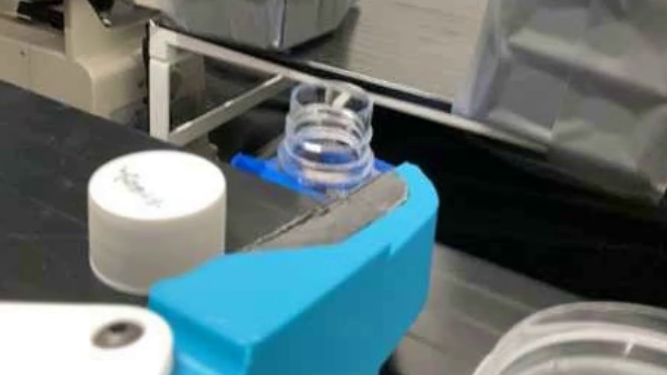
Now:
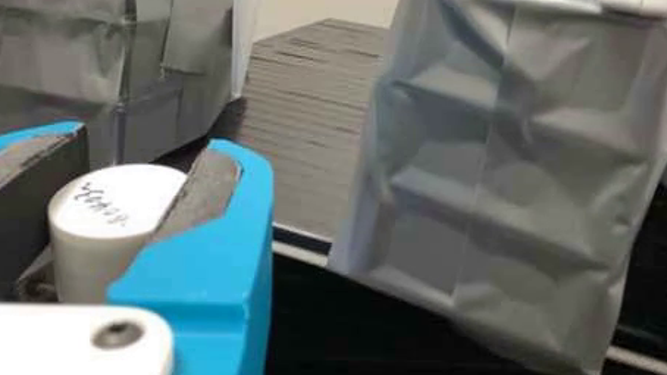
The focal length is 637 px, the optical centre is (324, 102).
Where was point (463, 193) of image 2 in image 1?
[567, 47]
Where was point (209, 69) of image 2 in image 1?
out of view
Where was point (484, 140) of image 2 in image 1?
[587, 5]
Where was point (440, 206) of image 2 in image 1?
[547, 59]
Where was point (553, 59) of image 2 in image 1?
out of view
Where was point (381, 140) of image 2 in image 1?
[503, 8]
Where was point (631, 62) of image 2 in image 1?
out of view
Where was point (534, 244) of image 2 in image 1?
[620, 86]
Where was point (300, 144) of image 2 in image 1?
[413, 40]
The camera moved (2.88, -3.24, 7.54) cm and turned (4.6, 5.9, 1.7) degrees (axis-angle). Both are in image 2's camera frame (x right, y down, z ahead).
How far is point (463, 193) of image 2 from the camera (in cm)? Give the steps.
Match in image 1: (567, 47)
Lens distortion: small
With the camera's turn undone = (567, 47) rotated by (-4.6, -5.9, -1.7) degrees = (493, 93)
Disparity in y = 93 - 193 = -100 px
Pixels from centre = 93 - 102 = -9 px
Depth = (focal length × move down - pixels from centre × move ahead) / disparity = (637 × (-3.24) - (-9) × 7.54) / (-100) = (-2063.88 - (-67.86)) / (-100) = -1996.02 / (-100) = 20.0 cm
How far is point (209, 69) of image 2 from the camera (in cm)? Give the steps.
Match in image 1: out of view, so can't triangulate
Estimated depth ≈ 33.8 cm
